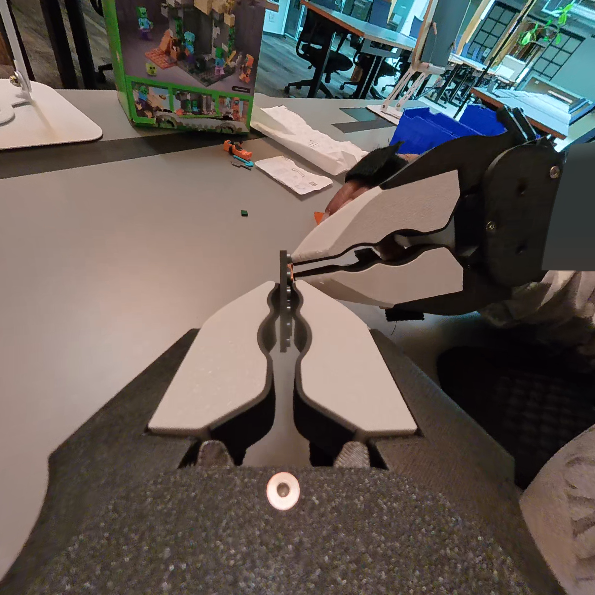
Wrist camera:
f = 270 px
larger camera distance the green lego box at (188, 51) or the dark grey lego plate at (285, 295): The green lego box
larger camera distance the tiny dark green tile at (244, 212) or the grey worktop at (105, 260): The tiny dark green tile
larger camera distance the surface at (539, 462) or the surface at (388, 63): The surface at (388, 63)
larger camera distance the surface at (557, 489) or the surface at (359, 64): The surface at (359, 64)
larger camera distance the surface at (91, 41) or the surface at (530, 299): The surface at (91, 41)
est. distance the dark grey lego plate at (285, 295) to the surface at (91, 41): 367.2 cm
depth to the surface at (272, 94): 303.8 cm
